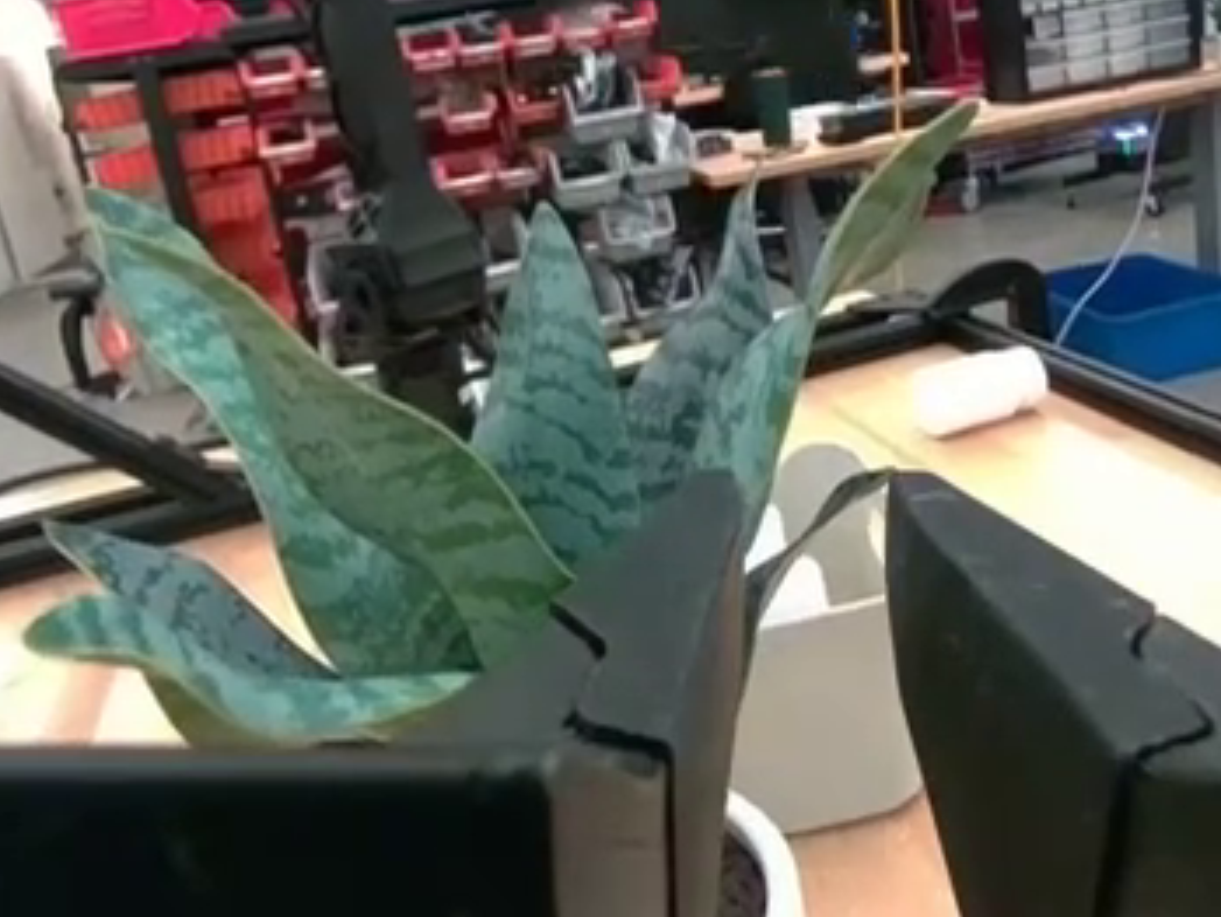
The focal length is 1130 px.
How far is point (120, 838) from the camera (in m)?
0.04
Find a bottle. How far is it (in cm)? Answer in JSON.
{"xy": [974, 390], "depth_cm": 65.9}
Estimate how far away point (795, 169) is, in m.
2.43
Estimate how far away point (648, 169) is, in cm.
236.3
